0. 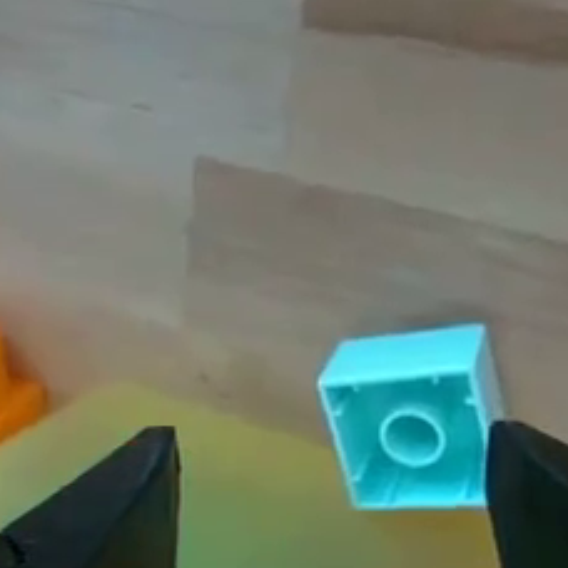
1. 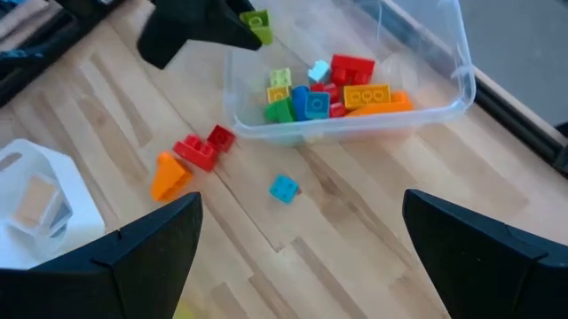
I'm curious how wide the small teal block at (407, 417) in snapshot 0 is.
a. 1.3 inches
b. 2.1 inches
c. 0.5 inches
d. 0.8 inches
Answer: a
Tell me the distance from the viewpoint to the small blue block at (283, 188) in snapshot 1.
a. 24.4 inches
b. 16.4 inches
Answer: b
